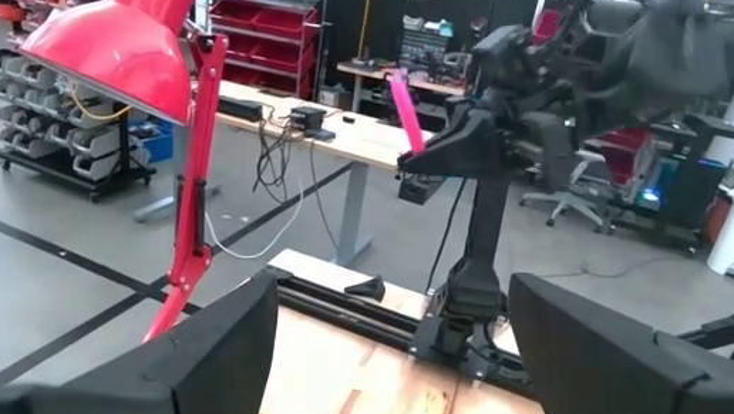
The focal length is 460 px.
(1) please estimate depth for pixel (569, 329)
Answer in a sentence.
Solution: The z-distance from the camera to pixel (569, 329) is 8.2 centimeters.
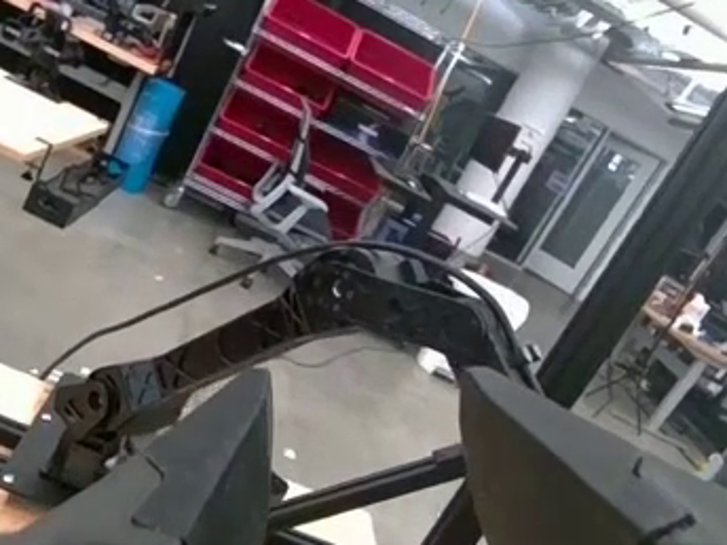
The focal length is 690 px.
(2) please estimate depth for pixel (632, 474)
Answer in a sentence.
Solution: The z-distance from the camera to pixel (632, 474) is 7.2 centimeters.
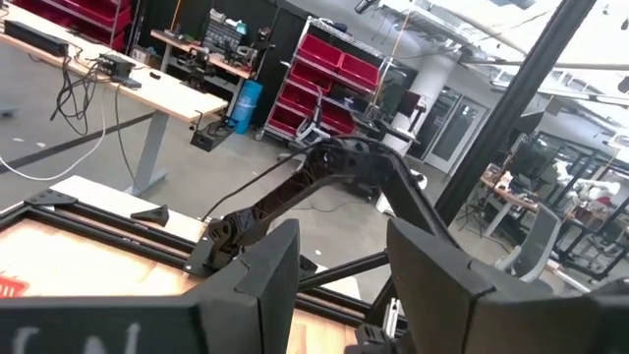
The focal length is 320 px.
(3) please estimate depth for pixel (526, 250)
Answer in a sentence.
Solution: The z-distance from the camera to pixel (526, 250) is 264.6 centimeters.
